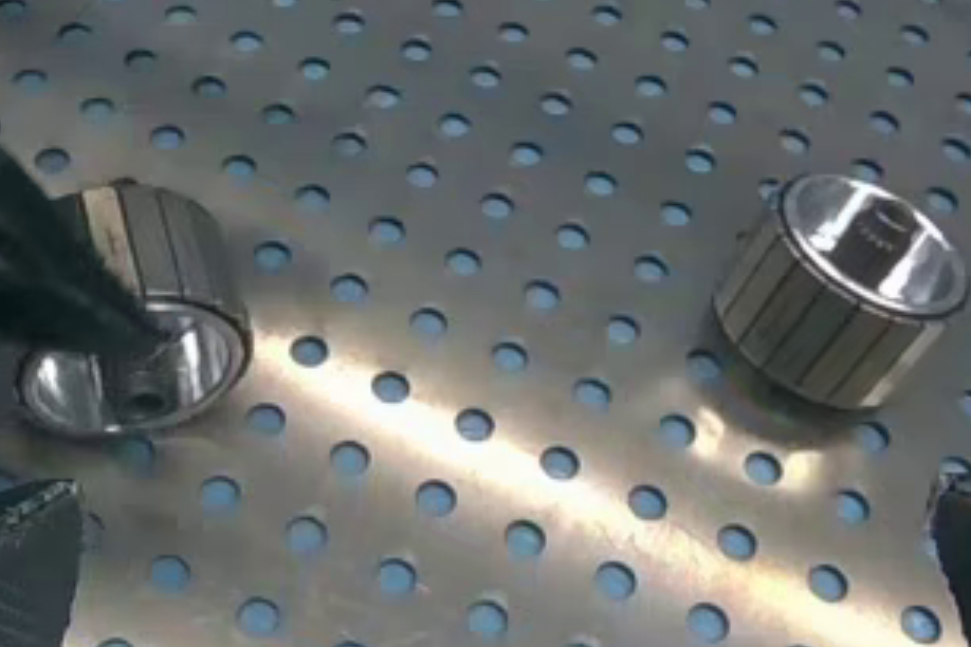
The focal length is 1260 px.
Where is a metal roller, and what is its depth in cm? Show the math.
Position in the image: (842, 290)
Edge pixels: (768, 378), (905, 203)
Size in pixels = √((905 - 768)² + (378 - 203)²) = 222 px
Actual size ≈ 3.8 cm
Distance from the camera = focal length × actual size / size in pixels = 1260 × 3.8 / 222 = 21.6 cm
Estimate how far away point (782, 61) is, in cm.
27.3
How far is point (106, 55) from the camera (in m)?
0.248
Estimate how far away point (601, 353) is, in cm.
22.4
